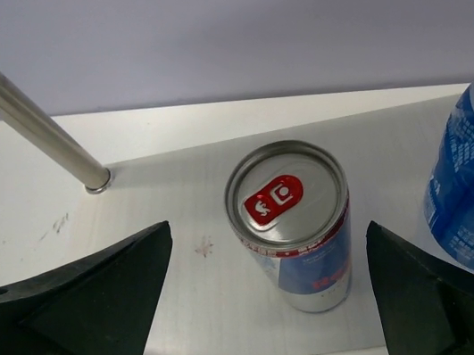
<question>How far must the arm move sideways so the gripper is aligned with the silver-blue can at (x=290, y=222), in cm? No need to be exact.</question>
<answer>right: 1</answer>
